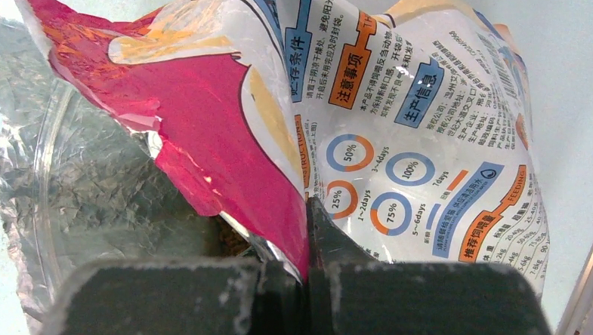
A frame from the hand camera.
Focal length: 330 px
depth from camera for the spot at pixel (404, 198)
[inches] Leave out the unit.

7.8

depth from camera for the spot at pixel (500, 281)
[inches] Leave out the unit.

1.3

depth from camera for the spot at pixel (499, 123)
[inches] Leave out the unit.

6.7

depth from camera for the spot at pixel (456, 246)
[inches] Leave out the unit.

7.7

